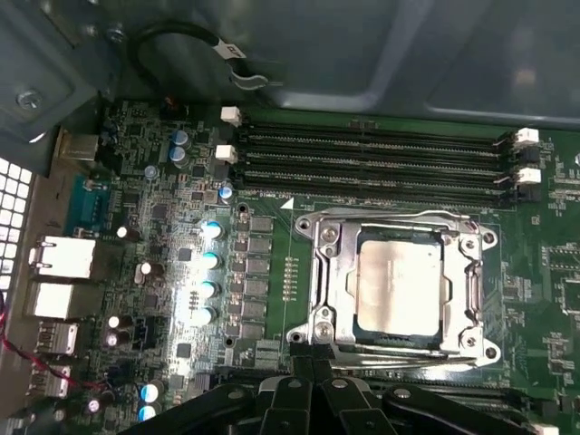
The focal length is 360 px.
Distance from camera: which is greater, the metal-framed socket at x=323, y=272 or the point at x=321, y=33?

metal-framed socket at x=323, y=272

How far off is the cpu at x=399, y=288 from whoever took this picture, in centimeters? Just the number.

17.3

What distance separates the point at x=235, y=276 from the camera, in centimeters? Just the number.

18.2

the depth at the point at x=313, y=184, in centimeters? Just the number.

18.9

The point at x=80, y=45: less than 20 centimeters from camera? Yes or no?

yes

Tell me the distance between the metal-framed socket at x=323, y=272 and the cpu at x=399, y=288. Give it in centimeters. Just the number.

3.7

